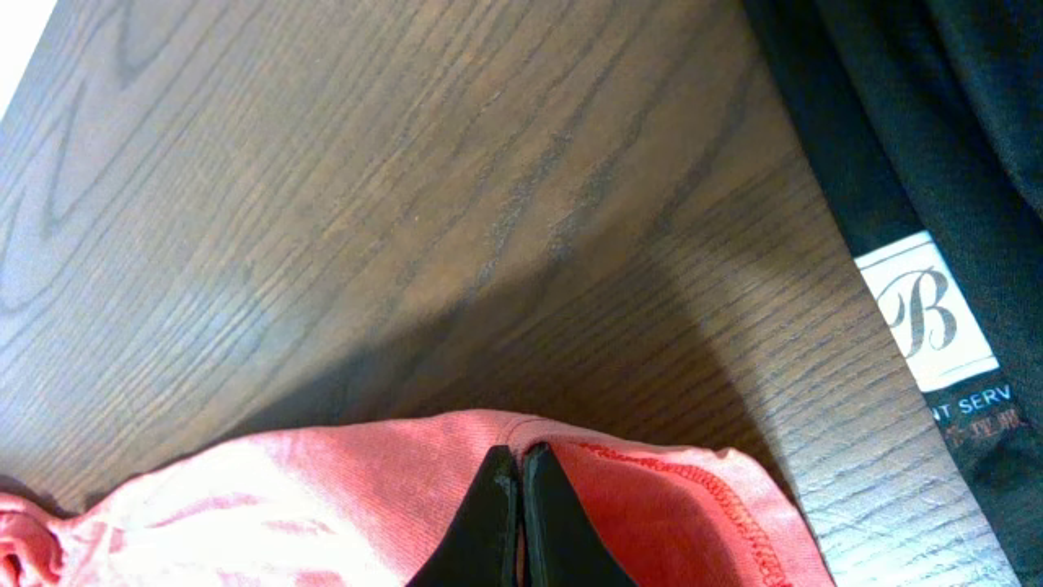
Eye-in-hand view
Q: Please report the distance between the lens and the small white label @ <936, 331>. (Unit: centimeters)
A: 13
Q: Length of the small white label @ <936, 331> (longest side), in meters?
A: 0.04
